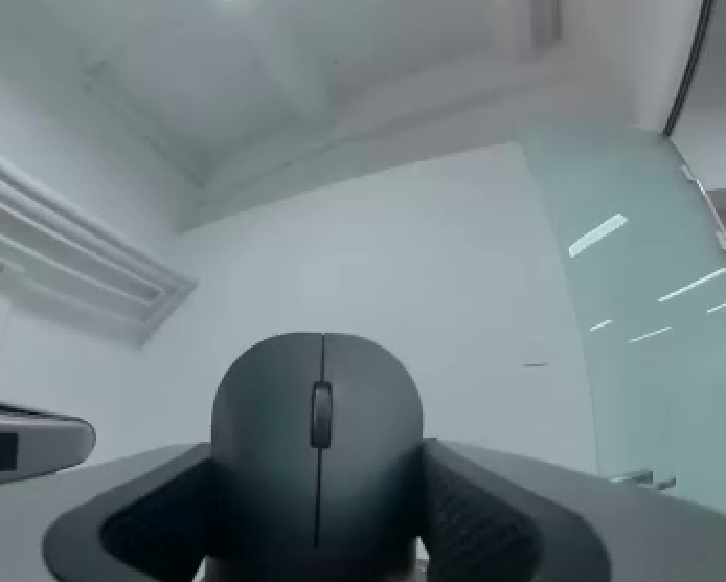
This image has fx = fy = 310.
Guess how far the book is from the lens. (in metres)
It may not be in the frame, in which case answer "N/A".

N/A

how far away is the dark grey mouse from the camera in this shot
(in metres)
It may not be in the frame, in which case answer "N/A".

0.08 metres

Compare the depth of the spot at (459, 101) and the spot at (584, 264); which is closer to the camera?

the spot at (584, 264)

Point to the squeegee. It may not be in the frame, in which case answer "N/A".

N/A

